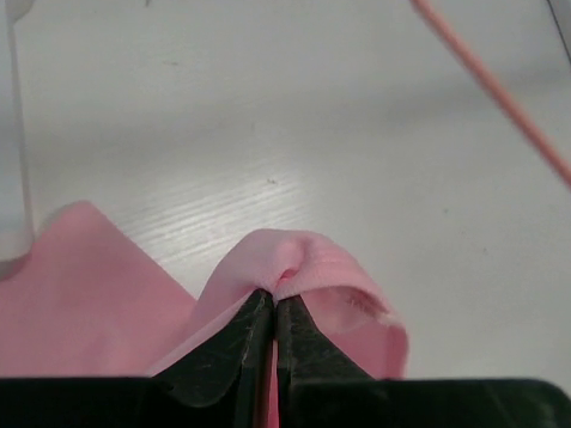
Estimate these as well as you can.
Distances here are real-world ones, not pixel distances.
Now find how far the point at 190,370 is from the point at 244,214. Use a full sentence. As the crow flies, the point at 244,214 to the point at 190,370 is 229 millimeters.
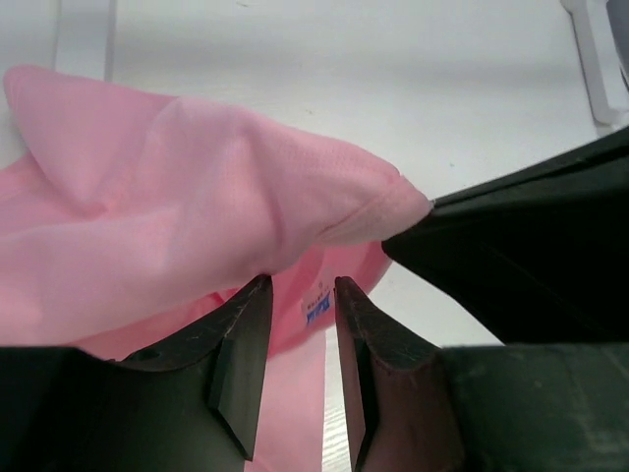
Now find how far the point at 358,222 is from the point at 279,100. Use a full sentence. As the crow flies, the point at 279,100 to the point at 358,222 is 230 millimeters.
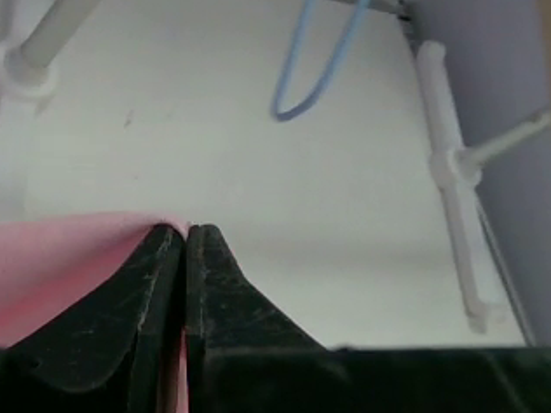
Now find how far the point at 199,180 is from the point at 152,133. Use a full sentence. As the crow flies, the point at 152,133 to the point at 199,180 is 59 millimeters.
